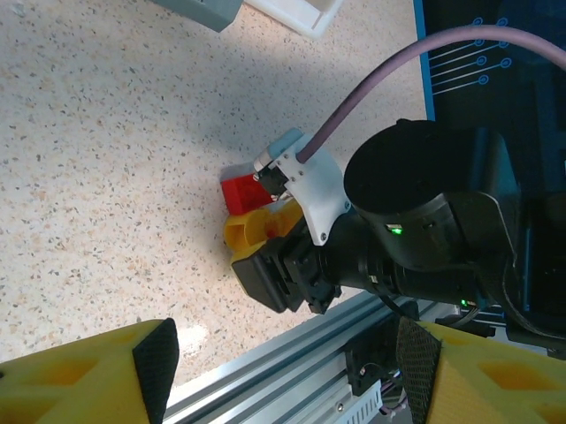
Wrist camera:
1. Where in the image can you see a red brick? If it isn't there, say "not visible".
243,189
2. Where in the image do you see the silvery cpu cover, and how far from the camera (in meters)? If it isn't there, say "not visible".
not visible
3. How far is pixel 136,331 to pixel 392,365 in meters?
about 0.469 metres
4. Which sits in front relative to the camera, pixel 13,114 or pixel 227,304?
pixel 13,114
